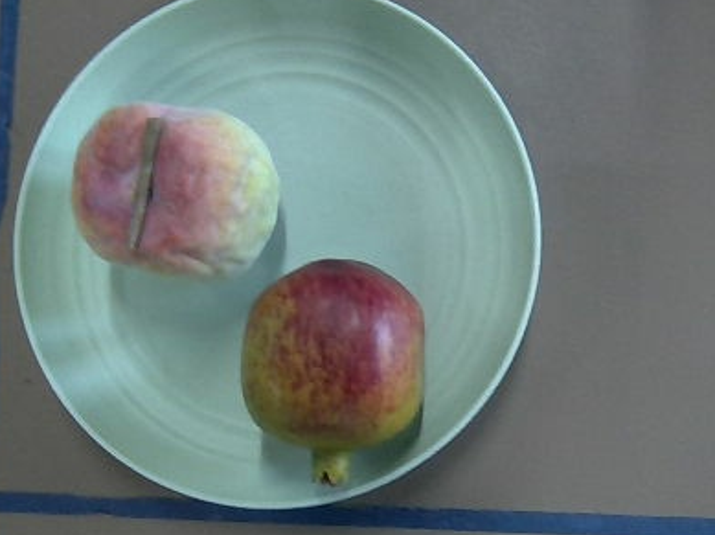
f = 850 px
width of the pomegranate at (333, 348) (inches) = 3.0
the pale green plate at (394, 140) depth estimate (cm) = 38.0
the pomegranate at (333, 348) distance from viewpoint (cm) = 30.7
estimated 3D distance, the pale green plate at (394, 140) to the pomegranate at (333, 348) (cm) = 12.0
